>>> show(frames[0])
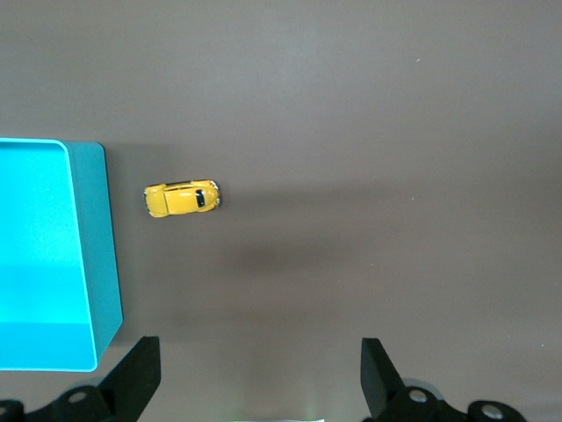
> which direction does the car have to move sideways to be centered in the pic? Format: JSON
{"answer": "right"}
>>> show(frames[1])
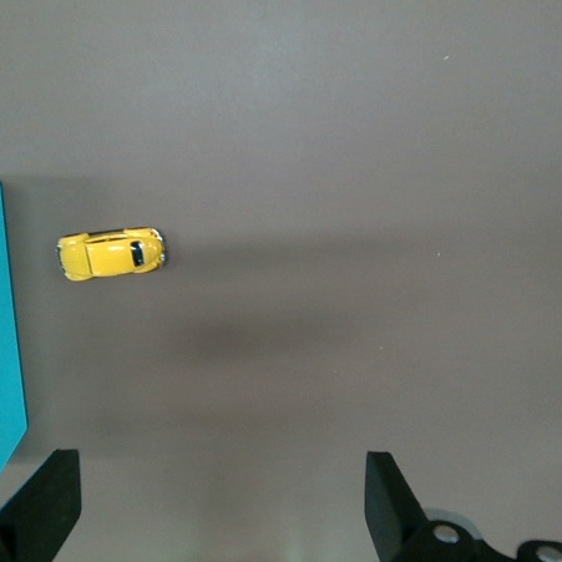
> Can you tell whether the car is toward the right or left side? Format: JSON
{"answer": "left"}
